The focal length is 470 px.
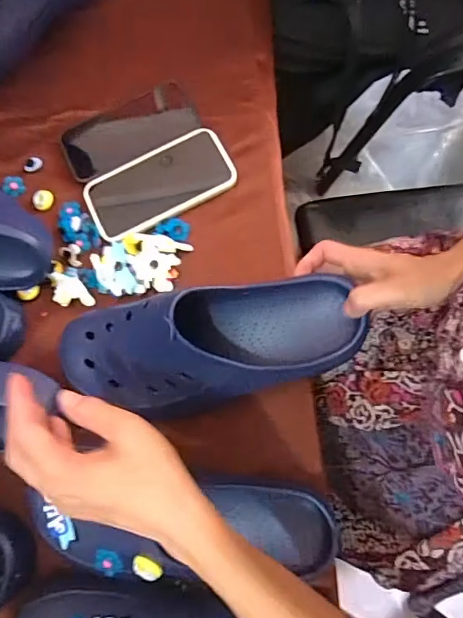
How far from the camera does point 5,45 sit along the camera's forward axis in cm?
58.8

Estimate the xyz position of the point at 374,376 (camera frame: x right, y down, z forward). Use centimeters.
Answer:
(15.5, 7.2, 52.1)

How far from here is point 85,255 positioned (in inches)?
20.80

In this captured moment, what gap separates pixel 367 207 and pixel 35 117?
50.2 centimetres

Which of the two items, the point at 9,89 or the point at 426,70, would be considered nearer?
the point at 9,89

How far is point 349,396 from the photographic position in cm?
54.8

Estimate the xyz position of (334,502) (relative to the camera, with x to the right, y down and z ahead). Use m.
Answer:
(0.118, 0.221, 0.550)

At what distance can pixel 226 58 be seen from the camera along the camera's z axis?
1.943 ft

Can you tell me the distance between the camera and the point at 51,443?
28.2 cm

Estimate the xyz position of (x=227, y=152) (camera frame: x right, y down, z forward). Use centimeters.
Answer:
(-0.5, -18.2, 54.3)

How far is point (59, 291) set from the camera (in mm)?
507

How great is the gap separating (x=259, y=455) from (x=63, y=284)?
27.8 cm

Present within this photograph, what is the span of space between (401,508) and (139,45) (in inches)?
25.30

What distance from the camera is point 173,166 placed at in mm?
543

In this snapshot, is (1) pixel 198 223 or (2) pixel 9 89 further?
(2) pixel 9 89

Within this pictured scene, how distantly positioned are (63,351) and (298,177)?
0.949m

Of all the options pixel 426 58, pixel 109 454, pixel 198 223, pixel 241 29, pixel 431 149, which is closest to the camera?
pixel 109 454

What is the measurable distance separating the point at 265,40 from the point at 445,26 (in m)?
0.313

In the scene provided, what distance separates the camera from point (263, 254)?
523 mm

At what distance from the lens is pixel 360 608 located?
110.0cm

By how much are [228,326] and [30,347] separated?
0.751 ft

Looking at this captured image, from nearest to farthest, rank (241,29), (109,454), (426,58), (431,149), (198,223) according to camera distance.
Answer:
(109,454) → (198,223) → (241,29) → (426,58) → (431,149)

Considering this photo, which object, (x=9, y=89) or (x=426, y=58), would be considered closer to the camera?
(x=9, y=89)
